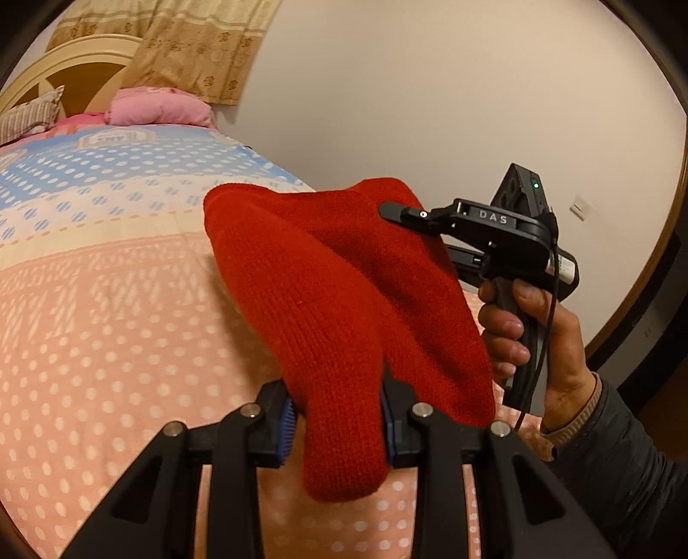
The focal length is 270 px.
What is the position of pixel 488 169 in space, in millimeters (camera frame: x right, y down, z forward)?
(724, -596, 1007)

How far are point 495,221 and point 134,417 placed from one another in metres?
0.28

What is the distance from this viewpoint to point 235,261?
0.418 ft

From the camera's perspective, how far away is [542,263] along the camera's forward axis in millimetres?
145

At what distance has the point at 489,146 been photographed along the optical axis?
3.149 ft

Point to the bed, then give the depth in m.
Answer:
(108, 301), 0.182 m

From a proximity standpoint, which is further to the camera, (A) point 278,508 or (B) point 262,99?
(B) point 262,99

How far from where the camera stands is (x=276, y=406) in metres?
0.09

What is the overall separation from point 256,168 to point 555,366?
29.72 inches

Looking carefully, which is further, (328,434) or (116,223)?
(116,223)

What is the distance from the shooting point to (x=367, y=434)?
80 mm

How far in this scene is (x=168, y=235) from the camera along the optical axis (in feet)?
0.96

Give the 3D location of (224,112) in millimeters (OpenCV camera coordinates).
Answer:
(-773, -1261, 1397)

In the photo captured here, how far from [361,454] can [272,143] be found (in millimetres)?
2241

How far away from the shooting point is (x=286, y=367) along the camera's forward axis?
9.8cm

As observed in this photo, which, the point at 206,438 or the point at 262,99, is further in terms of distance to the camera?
the point at 262,99

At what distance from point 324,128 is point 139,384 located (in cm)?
181.8

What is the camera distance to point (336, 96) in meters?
1.39
